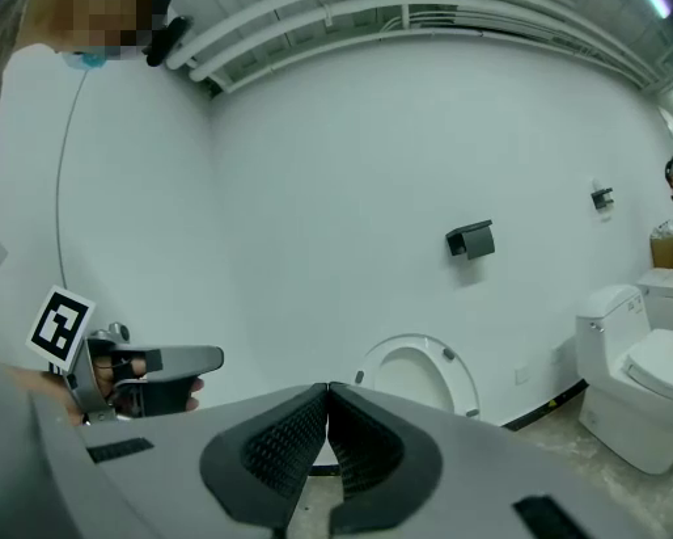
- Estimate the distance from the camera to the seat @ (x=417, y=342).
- 0.532 meters.
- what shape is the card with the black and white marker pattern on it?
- it's square.
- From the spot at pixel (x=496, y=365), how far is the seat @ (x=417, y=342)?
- 0.605 meters.
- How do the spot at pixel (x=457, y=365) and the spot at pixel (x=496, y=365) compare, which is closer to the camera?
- The spot at pixel (x=457, y=365).
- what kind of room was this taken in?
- a bathroom with white walls
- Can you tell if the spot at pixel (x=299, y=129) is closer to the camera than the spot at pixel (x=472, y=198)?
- No.
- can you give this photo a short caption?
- hand-held gripper in a restroom
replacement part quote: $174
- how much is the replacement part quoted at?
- it's quoted at $174.
